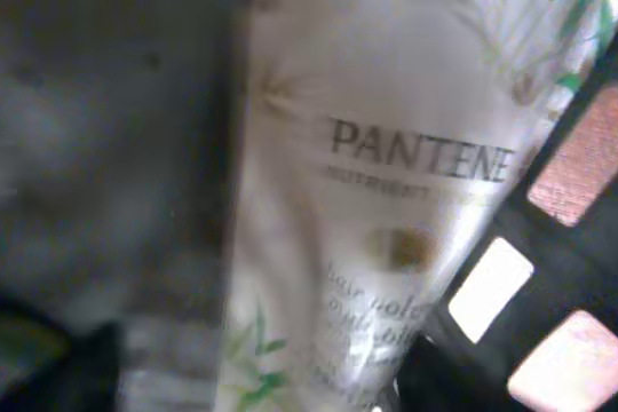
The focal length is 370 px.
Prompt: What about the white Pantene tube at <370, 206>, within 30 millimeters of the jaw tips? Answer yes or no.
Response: No

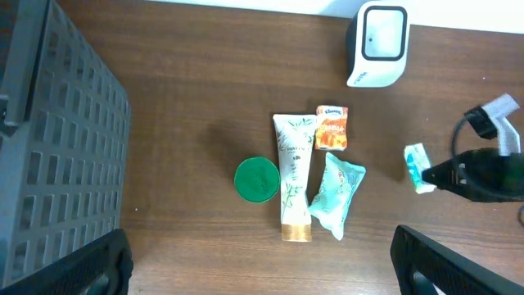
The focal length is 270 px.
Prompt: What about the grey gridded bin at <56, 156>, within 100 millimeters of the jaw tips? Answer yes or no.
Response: No

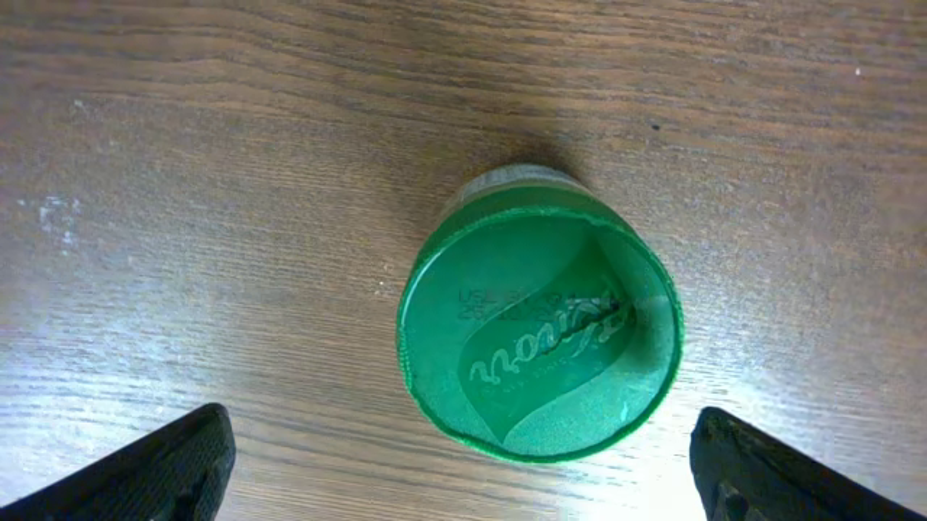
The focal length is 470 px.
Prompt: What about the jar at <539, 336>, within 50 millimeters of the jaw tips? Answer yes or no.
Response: Yes

